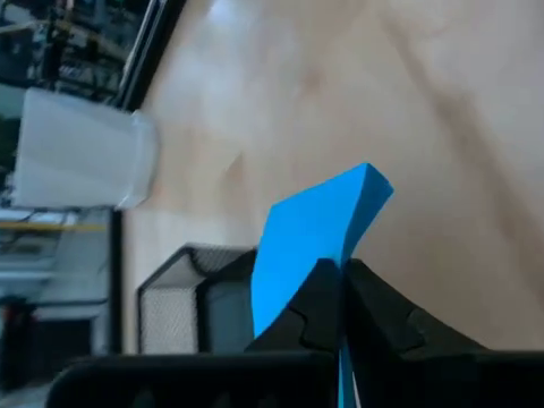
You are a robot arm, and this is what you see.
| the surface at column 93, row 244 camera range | 4.90 m |
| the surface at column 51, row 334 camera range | 2.78 m |
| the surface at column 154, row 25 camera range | 0.51 m |
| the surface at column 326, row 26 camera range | 0.22 m |
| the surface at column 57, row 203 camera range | 0.46 m |
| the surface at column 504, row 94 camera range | 0.12 m |
